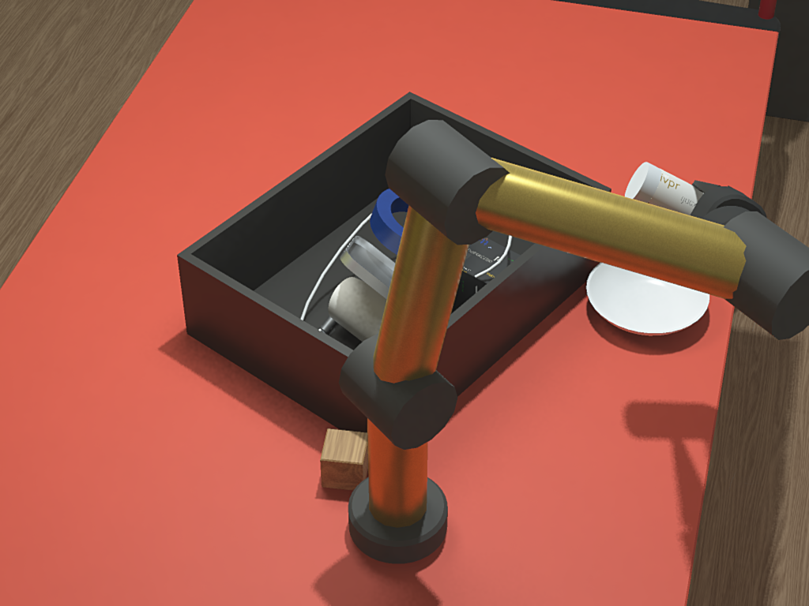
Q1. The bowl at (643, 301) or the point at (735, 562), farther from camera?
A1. the point at (735, 562)

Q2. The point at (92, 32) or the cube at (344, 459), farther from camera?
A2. the point at (92, 32)

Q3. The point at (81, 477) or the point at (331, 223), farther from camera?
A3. the point at (331, 223)

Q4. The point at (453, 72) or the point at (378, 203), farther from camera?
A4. the point at (453, 72)

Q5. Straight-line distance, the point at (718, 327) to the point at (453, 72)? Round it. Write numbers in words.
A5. two feet

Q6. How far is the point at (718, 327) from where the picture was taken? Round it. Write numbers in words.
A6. six feet

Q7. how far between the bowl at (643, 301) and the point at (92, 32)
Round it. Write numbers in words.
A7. seven feet

